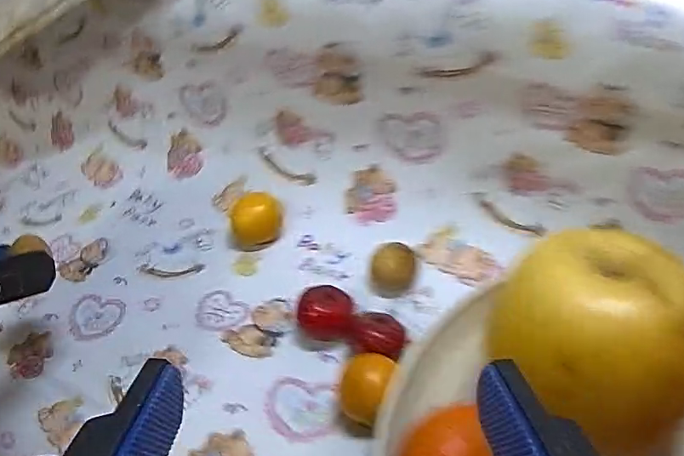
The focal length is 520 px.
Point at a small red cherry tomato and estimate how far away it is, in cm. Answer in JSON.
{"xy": [323, 306], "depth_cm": 23.2}
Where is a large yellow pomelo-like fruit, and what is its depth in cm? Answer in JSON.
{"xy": [602, 322], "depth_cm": 14.1}
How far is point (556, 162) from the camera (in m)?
0.236
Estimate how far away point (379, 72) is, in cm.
24.7
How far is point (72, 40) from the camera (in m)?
0.322
